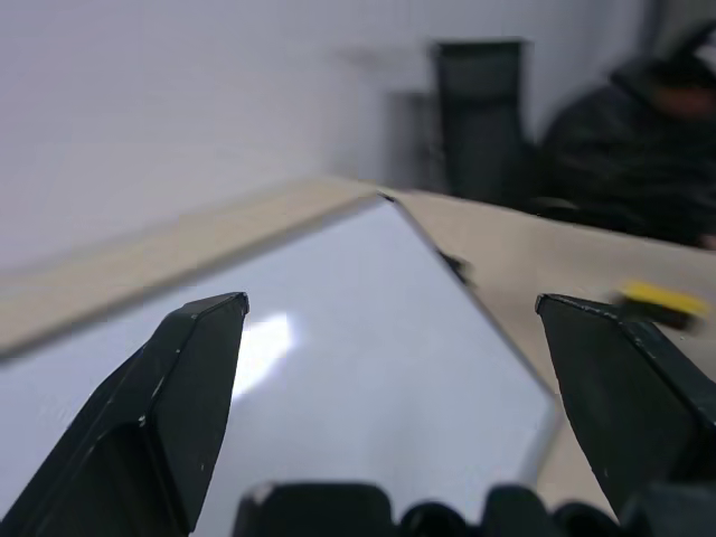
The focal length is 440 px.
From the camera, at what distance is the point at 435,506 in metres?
0.064

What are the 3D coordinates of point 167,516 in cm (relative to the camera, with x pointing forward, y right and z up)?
(6.6, -2.9, -3.7)

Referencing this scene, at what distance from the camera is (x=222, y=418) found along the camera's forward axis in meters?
0.086

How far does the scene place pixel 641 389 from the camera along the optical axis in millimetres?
69

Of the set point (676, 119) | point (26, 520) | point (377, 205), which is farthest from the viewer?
point (676, 119)

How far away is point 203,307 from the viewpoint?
0.085 meters

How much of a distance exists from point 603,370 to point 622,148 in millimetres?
1014

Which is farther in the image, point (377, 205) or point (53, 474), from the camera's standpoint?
point (377, 205)

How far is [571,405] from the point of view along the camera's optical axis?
0.296ft

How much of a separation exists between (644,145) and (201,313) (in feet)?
3.496

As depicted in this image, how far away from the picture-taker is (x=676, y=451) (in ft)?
0.206

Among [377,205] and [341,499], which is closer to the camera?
[341,499]

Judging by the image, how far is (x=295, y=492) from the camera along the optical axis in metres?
0.055

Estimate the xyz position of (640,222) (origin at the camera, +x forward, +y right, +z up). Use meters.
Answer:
(0.912, 0.589, 0.101)

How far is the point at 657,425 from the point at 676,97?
1.062 metres

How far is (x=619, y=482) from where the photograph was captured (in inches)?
2.93

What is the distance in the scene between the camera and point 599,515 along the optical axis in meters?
0.058

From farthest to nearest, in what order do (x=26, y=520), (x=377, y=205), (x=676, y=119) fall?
1. (x=676, y=119)
2. (x=377, y=205)
3. (x=26, y=520)

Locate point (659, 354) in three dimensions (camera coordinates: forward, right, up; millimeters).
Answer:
(69, 48, -13)

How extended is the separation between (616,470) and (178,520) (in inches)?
2.87

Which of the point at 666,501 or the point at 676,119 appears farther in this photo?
the point at 676,119

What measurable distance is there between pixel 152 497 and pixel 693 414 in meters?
0.077

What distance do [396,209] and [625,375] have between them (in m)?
0.240
